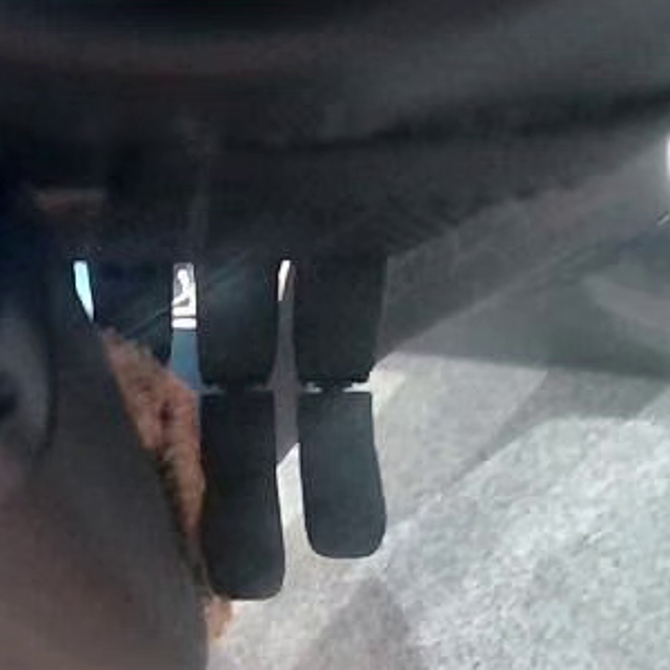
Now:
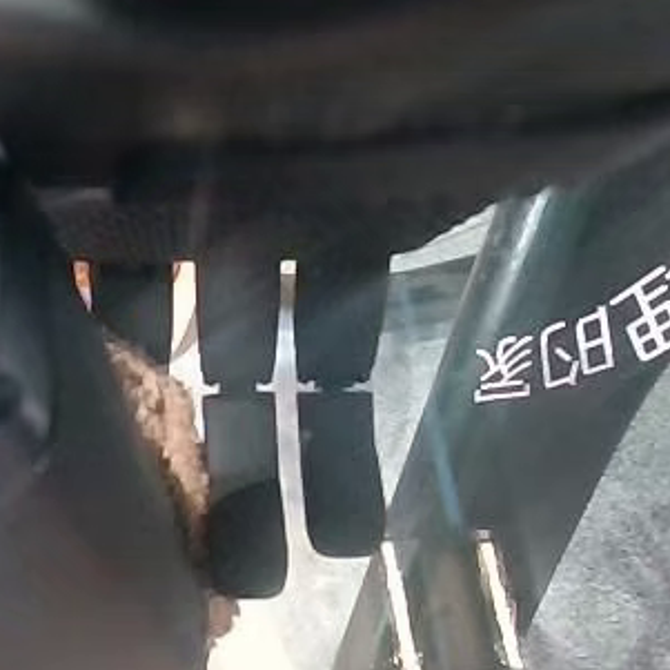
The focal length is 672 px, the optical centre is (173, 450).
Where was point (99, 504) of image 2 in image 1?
on the gripper
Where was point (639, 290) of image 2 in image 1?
hidden
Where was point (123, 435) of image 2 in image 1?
on the gripper
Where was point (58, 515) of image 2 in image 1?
on the gripper
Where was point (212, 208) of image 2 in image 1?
on the gripper
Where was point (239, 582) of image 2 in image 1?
on the gripper
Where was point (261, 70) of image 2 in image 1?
on the gripper
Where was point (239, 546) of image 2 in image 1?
on the gripper
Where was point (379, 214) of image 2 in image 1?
on the gripper
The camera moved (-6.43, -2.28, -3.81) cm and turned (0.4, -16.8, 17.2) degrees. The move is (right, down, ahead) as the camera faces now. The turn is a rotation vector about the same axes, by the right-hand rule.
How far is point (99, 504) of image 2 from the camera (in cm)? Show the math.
In image 1: it moves with the camera, so can't triangulate
Estimated depth: about 7.2 cm
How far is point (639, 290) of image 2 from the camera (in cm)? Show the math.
In image 1: hidden, so can't triangulate
Estimated depth: about 23.0 cm
